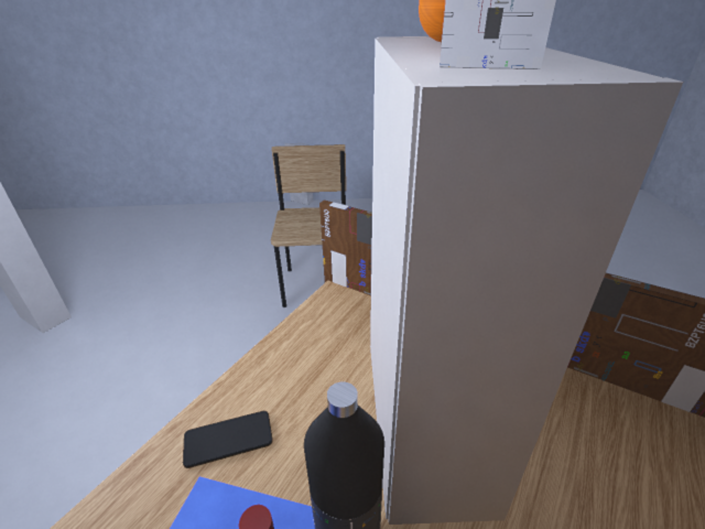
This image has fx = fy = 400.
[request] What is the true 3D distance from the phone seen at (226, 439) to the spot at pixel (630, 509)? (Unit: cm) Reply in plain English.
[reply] 63.5 cm or so.
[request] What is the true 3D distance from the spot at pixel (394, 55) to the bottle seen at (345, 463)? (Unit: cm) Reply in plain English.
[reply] 40.2 cm or so.
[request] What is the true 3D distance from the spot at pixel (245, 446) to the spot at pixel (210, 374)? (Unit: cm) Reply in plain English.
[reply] 145.7 cm or so.
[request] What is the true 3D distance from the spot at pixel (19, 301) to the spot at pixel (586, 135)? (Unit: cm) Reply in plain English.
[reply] 277.4 cm or so.
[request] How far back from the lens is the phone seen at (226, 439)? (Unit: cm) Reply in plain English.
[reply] 68.9 cm.
